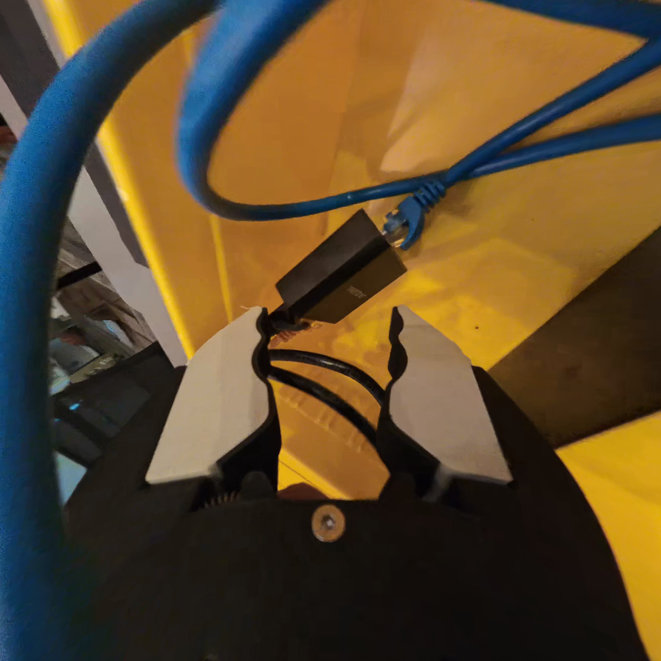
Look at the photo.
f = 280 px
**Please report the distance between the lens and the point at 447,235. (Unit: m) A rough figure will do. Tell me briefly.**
Along the camera's viewing axis, the point at 447,235 is 0.14 m out.

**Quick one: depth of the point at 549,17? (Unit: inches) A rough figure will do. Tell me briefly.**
The point at 549,17 is at a depth of 3 in.

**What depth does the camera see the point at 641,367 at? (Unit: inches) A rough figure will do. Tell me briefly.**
From where the picture was taken, the point at 641,367 is about 3 in away.

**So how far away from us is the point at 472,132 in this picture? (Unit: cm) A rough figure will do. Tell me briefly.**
In this image, the depth of the point at 472,132 is roughly 11 cm.

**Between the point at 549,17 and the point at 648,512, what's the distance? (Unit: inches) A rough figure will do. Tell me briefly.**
distance from the point at 549,17 to the point at 648,512 is roughly 10 in

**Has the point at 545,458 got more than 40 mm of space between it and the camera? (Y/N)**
Y.

